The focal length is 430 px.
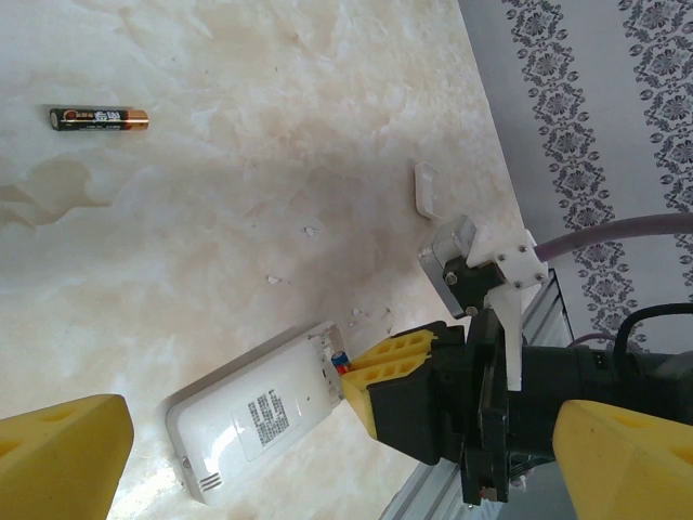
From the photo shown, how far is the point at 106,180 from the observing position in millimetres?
210

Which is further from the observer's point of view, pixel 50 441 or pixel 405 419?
pixel 405 419

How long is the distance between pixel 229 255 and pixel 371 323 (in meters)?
0.137

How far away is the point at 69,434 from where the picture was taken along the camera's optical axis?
0.074 meters

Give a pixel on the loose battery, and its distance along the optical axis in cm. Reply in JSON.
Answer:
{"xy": [100, 118], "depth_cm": 20.2}

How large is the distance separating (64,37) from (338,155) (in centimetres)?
19.5

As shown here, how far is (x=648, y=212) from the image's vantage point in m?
0.604

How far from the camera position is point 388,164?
397mm

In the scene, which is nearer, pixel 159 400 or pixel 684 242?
pixel 159 400

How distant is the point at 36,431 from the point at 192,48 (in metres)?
0.249

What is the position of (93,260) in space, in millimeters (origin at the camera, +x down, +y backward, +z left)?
(-1, -200, 116)

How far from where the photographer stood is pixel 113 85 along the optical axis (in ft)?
0.720

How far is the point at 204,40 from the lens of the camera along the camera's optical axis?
267mm

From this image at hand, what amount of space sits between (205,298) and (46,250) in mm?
80

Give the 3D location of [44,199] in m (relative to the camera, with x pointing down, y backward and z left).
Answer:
(-0.029, -0.189, 0.132)

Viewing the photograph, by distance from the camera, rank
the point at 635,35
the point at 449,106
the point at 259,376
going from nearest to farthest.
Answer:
the point at 259,376, the point at 449,106, the point at 635,35

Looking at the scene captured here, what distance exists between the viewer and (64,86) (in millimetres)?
202

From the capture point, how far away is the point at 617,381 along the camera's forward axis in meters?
0.195
